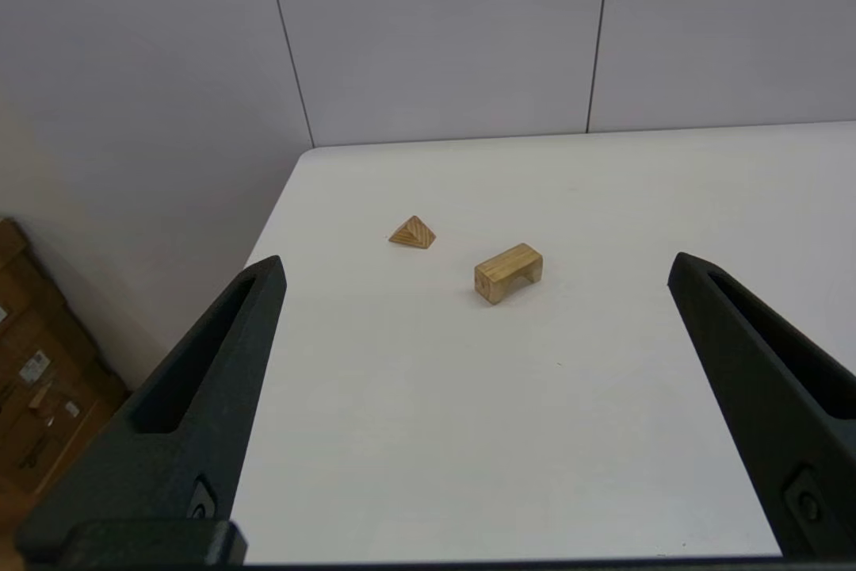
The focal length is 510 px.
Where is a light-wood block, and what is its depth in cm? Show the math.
Location: (515, 264)
Edges: (475, 290), (540, 255)
Span in the image = sqrt((540 - 475)^2 + (290 - 255)^2) = 74 px
Real span: about 6.9 cm
Depth = focal length * real span / span in the image = 510 * 6.9 / 74 = 47.6 cm
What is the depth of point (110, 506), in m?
0.062
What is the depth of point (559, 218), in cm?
57.8
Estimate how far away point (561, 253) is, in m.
0.531
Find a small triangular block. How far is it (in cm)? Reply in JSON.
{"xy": [413, 235], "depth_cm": 55.1}
